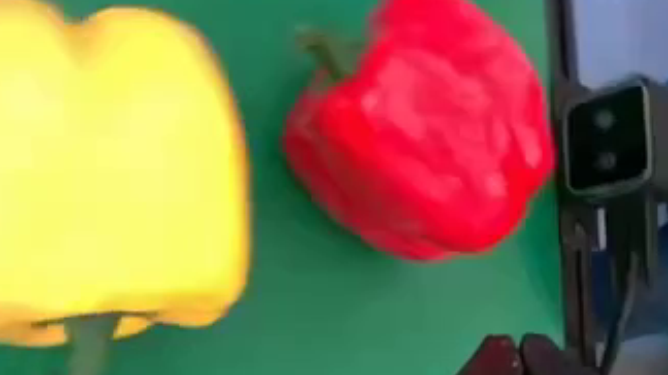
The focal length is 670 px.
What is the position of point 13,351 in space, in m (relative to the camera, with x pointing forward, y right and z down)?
(0.193, -0.087, 0.046)

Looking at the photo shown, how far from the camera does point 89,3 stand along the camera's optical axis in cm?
22.7

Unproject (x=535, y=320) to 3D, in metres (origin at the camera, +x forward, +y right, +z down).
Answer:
(0.279, 0.088, 0.058)

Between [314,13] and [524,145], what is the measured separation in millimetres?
104

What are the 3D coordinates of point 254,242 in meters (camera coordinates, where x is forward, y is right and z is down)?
(0.232, -0.026, 0.019)

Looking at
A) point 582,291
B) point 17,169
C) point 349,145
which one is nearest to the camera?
point 17,169

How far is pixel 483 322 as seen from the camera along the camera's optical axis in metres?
0.267

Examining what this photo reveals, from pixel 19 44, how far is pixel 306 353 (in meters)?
0.131

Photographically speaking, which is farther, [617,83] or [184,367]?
[617,83]

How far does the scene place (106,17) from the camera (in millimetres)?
161

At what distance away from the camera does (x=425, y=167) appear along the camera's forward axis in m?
0.192

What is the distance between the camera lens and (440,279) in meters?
0.262

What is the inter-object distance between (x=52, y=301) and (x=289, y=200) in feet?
0.356

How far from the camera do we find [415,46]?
19.5 cm

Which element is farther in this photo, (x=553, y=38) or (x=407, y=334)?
(x=553, y=38)

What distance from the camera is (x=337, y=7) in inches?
10.63

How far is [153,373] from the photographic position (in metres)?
0.208

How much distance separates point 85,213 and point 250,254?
0.304ft

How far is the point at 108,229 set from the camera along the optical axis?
5.68 inches

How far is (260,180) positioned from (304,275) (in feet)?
0.119

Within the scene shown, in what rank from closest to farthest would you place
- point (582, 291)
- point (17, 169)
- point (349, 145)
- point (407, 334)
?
1. point (17, 169)
2. point (349, 145)
3. point (407, 334)
4. point (582, 291)

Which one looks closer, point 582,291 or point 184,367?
point 184,367

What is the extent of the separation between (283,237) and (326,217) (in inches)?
0.74
